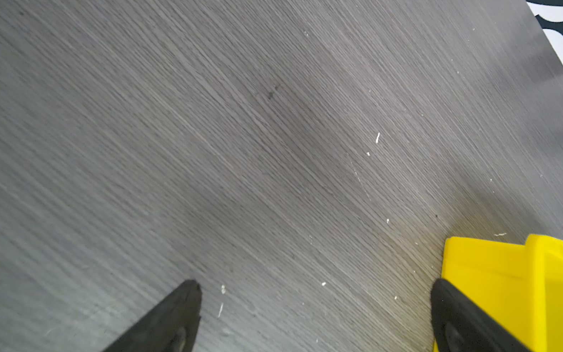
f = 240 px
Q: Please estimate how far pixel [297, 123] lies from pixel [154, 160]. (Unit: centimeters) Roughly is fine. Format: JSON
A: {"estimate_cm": 9}
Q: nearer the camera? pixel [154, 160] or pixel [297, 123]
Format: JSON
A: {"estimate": "pixel [154, 160]"}
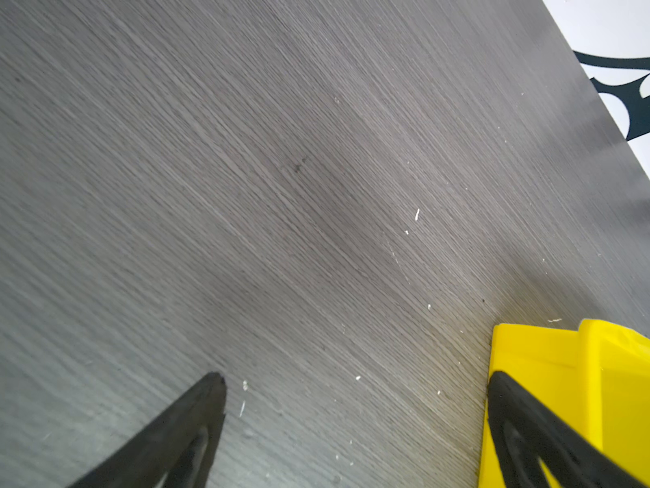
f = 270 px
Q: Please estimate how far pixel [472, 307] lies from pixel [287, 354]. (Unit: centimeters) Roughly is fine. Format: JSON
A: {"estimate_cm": 15}
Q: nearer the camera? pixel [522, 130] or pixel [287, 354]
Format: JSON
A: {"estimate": "pixel [287, 354]"}
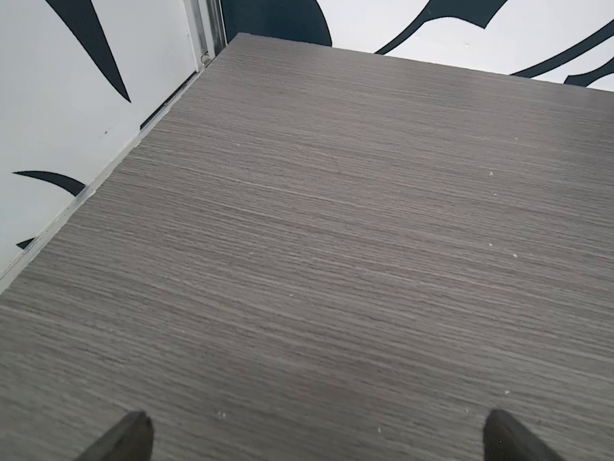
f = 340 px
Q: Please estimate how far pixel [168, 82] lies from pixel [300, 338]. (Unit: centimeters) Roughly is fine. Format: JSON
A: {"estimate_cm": 33}
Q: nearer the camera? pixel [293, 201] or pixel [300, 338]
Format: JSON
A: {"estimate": "pixel [300, 338]"}
